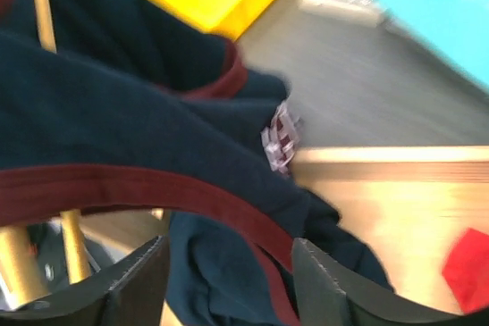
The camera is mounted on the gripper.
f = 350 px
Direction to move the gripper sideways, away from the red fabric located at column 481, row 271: left.
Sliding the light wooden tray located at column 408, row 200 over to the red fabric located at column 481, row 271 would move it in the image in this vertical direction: down.
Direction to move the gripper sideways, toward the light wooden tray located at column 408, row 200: right.
